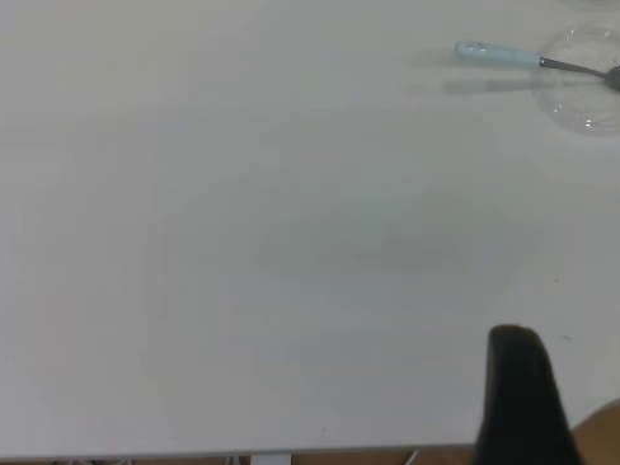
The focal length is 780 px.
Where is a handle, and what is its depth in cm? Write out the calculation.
Location: (466, 50)
Opposite edges: (455, 47), (539, 61)
Size in pixels = √((539 - 455)² + (61 - 47)²) = 85 px
Real size ≈ 6.0 cm
Distance = focal length × real size / size in pixels = 780 × 6.0 / 85 = 55.1 cm
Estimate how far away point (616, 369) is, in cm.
46.4
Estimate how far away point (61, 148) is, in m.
0.54
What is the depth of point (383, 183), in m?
0.52
